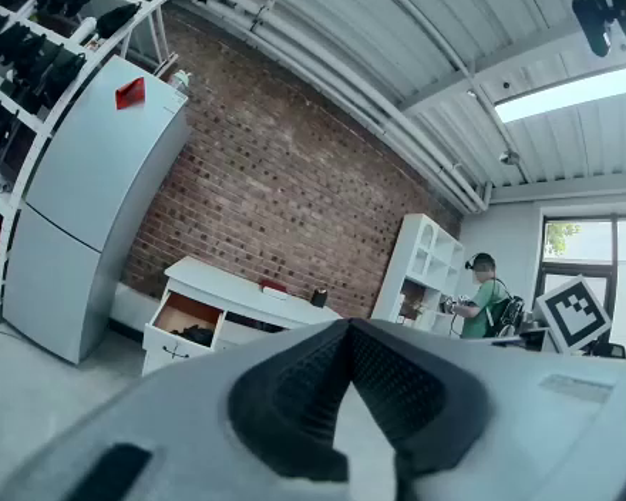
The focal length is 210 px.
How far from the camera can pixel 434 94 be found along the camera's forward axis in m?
1.360

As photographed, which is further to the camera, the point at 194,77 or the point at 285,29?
the point at 194,77

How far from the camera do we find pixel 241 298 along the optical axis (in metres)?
1.185

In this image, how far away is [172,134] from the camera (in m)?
1.000

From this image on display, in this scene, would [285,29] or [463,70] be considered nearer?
[463,70]

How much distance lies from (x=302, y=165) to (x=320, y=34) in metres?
1.292

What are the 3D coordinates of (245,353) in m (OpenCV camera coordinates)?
(-0.028, 0.042, 0.085)

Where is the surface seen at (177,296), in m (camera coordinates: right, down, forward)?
(-0.730, 0.264, 1.091)

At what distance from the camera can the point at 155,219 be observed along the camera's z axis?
1396 mm

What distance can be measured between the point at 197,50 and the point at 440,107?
2.355 metres

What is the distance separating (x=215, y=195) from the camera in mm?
1539

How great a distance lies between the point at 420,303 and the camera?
2343mm

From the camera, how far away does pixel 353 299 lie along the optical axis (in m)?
2.103

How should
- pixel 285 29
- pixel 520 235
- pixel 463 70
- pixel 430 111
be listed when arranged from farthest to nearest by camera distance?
pixel 520 235, pixel 430 111, pixel 285 29, pixel 463 70

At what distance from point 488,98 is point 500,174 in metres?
1.265

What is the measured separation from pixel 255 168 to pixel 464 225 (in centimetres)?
296.8

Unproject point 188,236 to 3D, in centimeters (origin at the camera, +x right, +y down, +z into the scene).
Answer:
(-92.0, -7.7, 150.3)

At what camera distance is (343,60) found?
151.4cm

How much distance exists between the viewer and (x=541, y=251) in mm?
1744

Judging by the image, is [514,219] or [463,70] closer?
[463,70]

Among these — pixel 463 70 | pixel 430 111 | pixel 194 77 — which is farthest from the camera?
pixel 430 111

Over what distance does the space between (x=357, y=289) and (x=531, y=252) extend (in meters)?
2.168

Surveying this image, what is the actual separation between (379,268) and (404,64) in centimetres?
202.9
